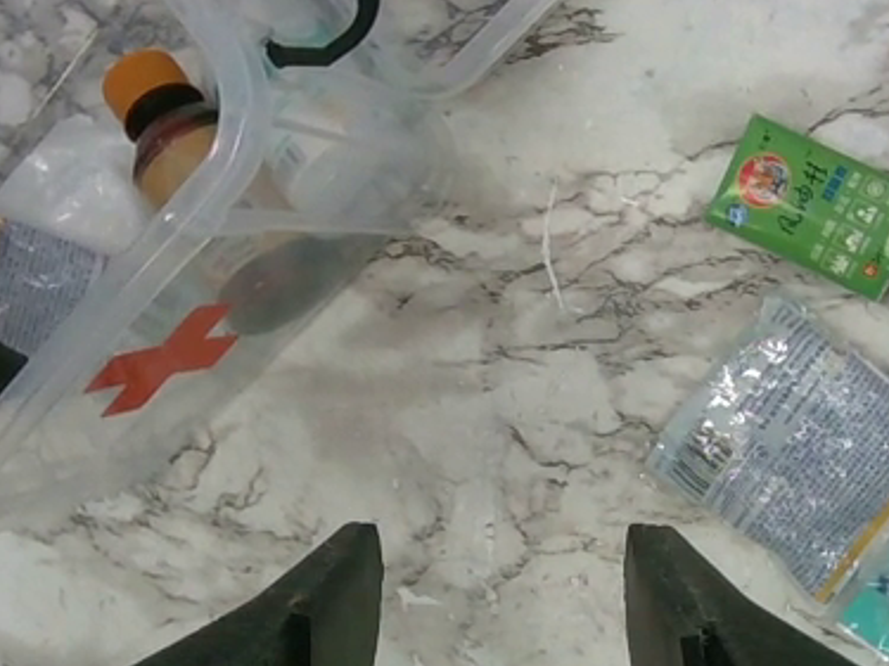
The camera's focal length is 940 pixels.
The camera sees the medicine kit at (x=43, y=444) at a depth of 27.6 centimeters.
Ignoring sideways offset, the red cross at (x=162, y=359) is ahead of the fingertips along the gripper's axis by 12.3 centimeters.
